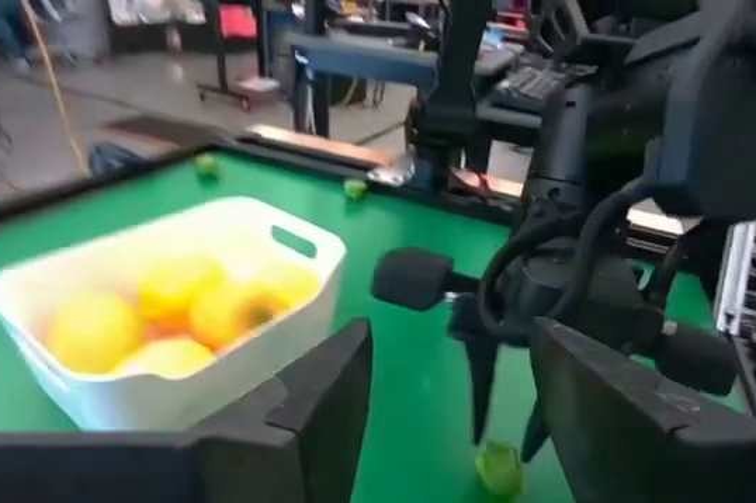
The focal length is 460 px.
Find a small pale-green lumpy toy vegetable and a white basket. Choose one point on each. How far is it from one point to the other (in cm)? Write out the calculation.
Small pale-green lumpy toy vegetable: pixel (499, 465), depth ~ 26.5 cm
White basket: pixel (221, 229), depth ~ 43.5 cm
Difference across the image ~ 27.7 cm
Depth difference = 43.5 - 26.5 = 17.0 cm
Total distance = sqrt(difference across the image**2 + depth difference**2) = sqrt(27.7**2 + 17.0**2) = 32.5 cm
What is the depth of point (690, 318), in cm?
46.7
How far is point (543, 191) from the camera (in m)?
0.23
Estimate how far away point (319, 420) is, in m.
0.07
